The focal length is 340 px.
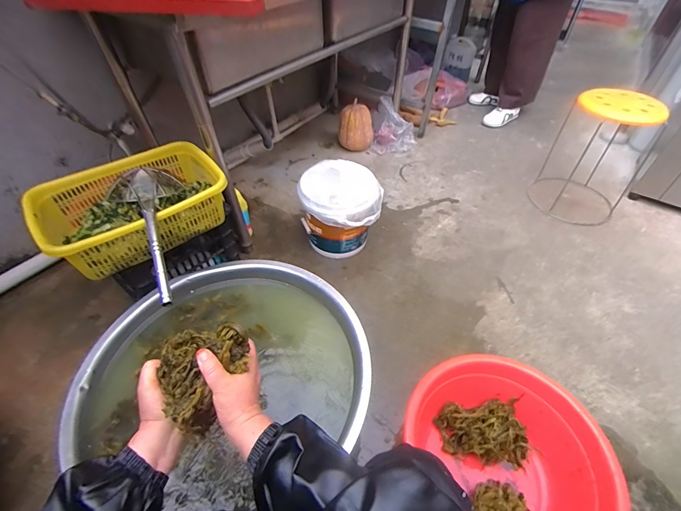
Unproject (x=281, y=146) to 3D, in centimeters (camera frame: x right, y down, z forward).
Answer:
(-30.0, -55.5, 170.6)

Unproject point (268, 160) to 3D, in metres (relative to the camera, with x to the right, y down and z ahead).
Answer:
(-0.351, -0.466, 1.642)

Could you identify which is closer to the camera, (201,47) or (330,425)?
(330,425)

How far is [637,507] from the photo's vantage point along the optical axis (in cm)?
73.9

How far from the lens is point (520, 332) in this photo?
3.364ft

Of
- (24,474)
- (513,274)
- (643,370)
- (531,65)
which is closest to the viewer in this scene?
(24,474)

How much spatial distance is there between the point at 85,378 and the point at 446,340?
3.087 ft

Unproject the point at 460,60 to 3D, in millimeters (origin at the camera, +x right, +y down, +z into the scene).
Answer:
(768, -1248, 2147)

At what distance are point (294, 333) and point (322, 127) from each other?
1356 millimetres

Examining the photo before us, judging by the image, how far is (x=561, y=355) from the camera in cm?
96.9

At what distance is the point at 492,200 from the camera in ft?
4.78

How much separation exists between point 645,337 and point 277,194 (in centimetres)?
137.4

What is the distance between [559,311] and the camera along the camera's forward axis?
1070mm

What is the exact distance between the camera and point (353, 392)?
780 mm

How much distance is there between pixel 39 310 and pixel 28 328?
0.06 meters

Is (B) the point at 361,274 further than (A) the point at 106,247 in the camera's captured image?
Yes

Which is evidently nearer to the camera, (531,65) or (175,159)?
(175,159)

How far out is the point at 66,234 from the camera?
0.87 meters

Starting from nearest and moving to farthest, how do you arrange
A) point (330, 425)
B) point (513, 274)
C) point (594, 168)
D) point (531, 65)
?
point (330, 425)
point (513, 274)
point (594, 168)
point (531, 65)

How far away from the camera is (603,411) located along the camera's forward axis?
2.835 feet

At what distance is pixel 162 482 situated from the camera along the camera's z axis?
41.5 cm

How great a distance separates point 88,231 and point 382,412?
0.87 meters

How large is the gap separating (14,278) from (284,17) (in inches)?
49.47
